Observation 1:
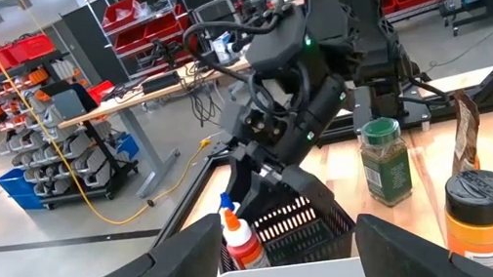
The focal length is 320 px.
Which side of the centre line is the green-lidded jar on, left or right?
right
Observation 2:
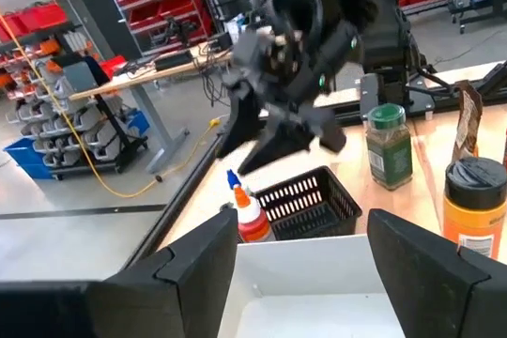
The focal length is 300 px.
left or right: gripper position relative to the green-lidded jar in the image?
left
